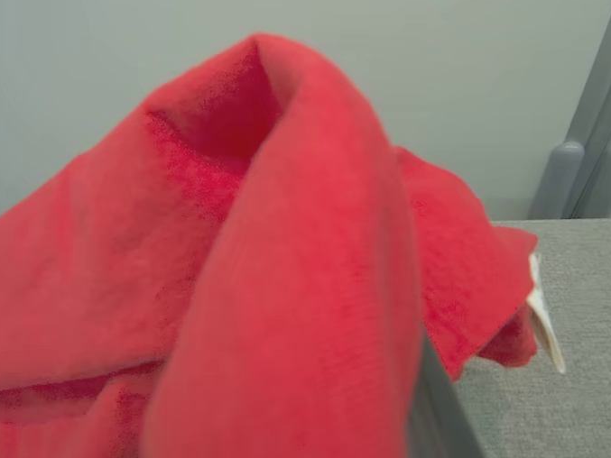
Depth reading at the surface at column 579, row 446?
7.7 inches
What is the true 3D distance from the surface at column 314, row 20 to the surface at column 494, row 392?
15.5 inches
how far between the surface at column 536, row 41 and the surface at column 551, row 21
0.9 inches
how far is it the surface at column 49, row 25 to the surface at column 42, row 77
3.0 inches
For this image, determine the depth of the surface at column 536, row 41.
17.5 inches
Please tell me the depth of the surface at column 42, row 77 as seen from the camera.
21.2 inches
